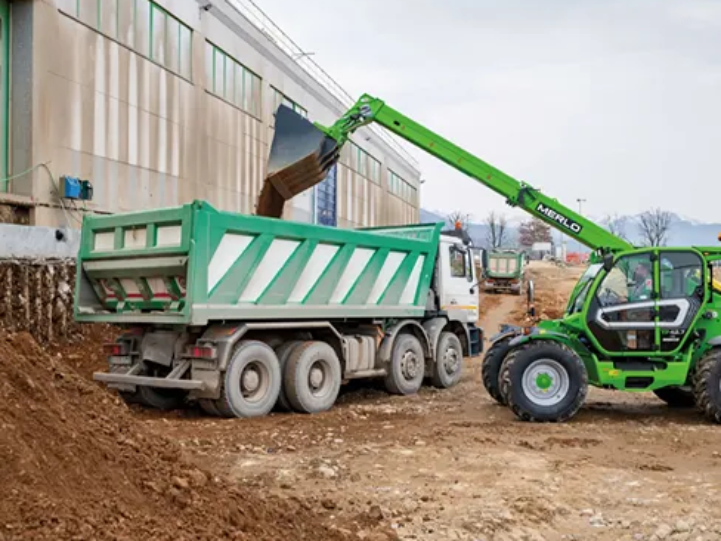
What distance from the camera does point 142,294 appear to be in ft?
31.3

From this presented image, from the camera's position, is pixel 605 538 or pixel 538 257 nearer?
pixel 605 538

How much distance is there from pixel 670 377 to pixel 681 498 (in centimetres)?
387

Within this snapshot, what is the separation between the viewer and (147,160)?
55.6 ft

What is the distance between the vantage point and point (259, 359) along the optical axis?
9.47 m

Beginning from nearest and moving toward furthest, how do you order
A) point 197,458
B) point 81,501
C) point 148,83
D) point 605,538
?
1. point 81,501
2. point 605,538
3. point 197,458
4. point 148,83

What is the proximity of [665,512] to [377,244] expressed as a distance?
21.3ft

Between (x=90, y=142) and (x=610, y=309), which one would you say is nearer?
(x=610, y=309)

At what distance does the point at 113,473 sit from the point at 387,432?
4.91 m

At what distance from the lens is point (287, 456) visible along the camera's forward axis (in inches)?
285

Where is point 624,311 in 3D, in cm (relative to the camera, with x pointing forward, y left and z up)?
(953, -332, -51)

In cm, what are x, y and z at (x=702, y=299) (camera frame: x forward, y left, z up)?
(946, -429, -36)

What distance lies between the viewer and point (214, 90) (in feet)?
66.4

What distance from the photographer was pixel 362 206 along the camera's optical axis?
36538 mm

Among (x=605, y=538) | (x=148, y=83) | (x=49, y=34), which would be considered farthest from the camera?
(x=148, y=83)

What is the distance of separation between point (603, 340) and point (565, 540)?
4972 mm

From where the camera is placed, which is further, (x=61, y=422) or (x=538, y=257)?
(x=538, y=257)

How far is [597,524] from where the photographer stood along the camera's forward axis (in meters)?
5.27

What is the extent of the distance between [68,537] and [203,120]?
1737 centimetres

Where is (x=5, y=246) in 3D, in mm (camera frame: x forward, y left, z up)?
(12486, 5815, 399)

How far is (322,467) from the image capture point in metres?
6.63

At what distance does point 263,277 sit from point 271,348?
966mm

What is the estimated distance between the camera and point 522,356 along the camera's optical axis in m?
9.23
